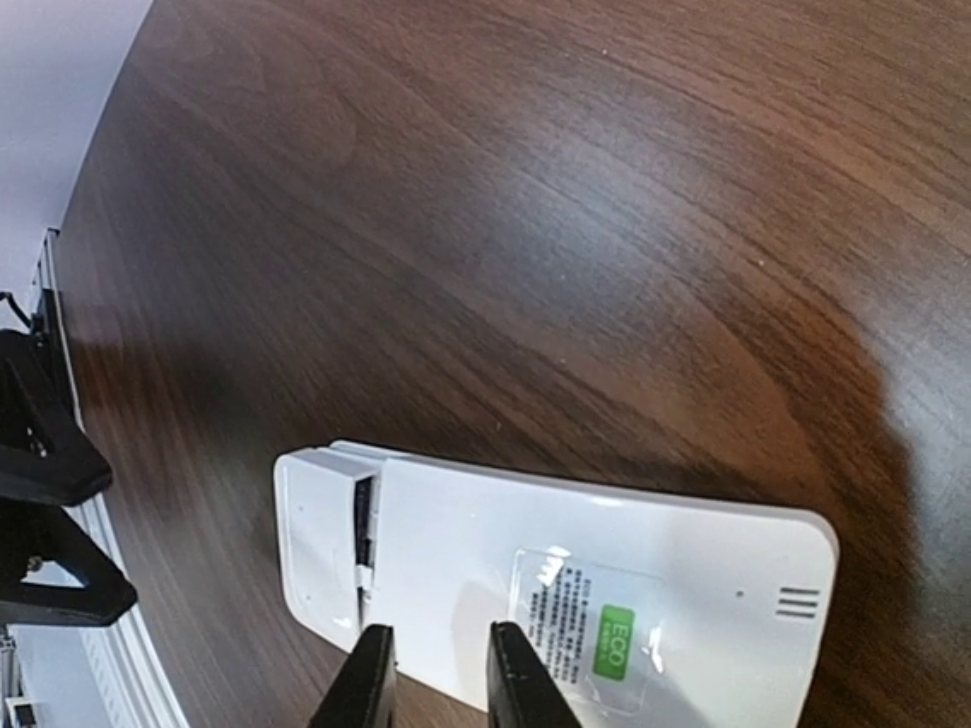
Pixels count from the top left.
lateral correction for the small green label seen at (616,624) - Right by 3.2 cm.
